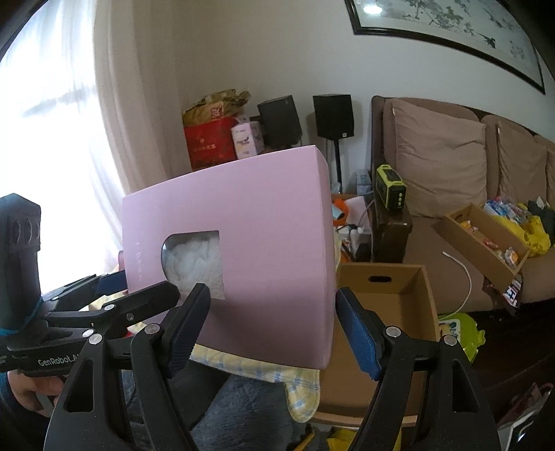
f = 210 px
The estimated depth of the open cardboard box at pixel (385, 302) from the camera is 19.6 in.
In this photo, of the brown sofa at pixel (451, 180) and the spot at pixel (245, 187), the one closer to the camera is the spot at pixel (245, 187).
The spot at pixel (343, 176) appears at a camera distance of 47.4 in.
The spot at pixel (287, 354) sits 3.6 in from the camera.
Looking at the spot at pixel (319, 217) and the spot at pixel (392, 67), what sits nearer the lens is the spot at pixel (319, 217).
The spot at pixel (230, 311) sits 4.0 in from the camera.
